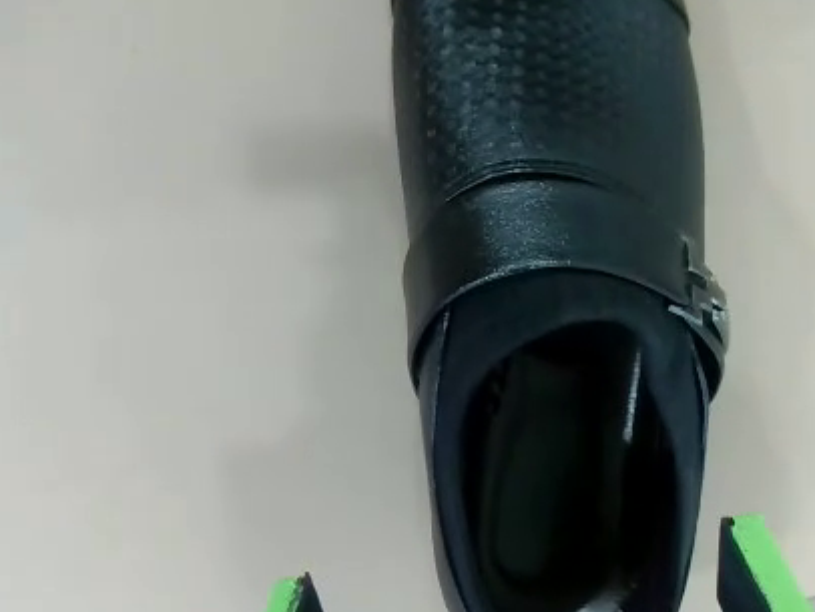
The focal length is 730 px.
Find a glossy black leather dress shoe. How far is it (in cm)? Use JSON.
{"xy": [569, 318], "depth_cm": 13.9}
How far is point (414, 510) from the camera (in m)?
0.26
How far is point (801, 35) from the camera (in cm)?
20.8
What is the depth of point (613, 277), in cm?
14.1
